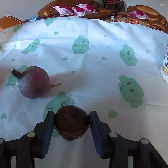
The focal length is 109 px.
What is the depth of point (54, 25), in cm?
29.0
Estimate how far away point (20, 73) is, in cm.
14.4
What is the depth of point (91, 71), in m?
0.199
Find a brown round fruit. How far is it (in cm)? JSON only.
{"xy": [72, 126], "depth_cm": 10.9}
